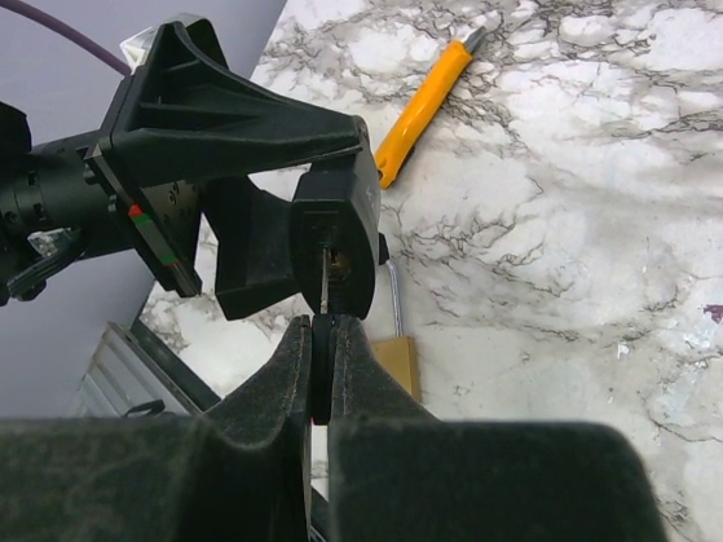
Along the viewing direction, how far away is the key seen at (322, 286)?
183 mm
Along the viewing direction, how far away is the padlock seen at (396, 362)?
336 mm
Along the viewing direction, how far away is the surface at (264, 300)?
226 mm
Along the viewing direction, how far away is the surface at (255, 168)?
178 mm
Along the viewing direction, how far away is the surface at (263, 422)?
76 mm
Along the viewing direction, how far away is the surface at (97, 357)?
622 mm
